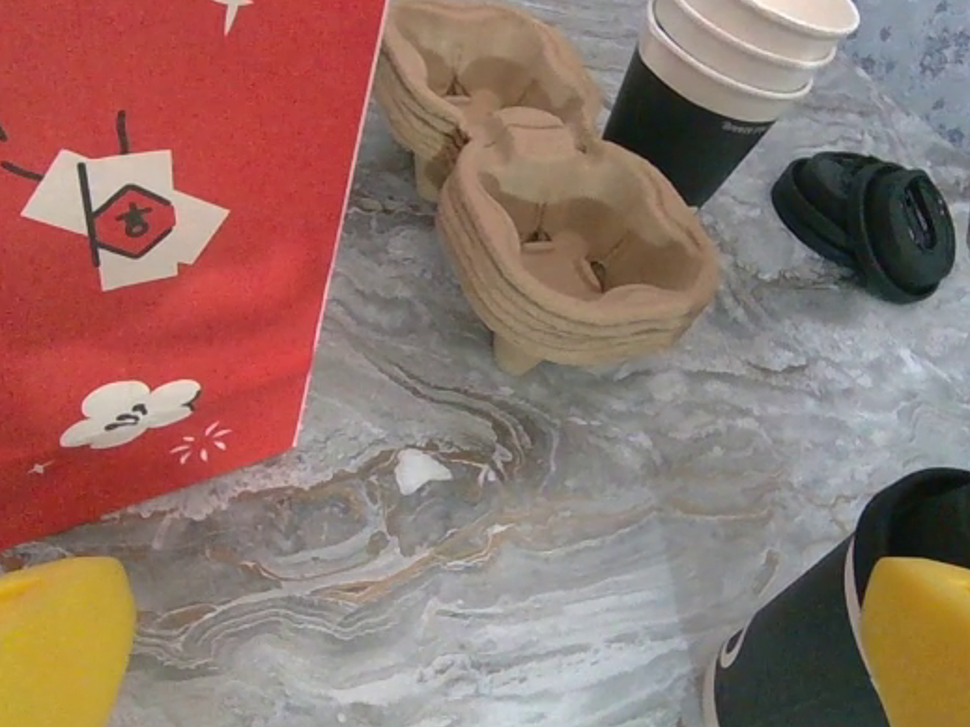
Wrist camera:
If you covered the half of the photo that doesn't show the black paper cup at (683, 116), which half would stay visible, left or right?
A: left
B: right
B
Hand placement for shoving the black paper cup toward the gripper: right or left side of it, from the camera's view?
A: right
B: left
A
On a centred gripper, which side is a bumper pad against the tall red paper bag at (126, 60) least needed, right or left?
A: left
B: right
B
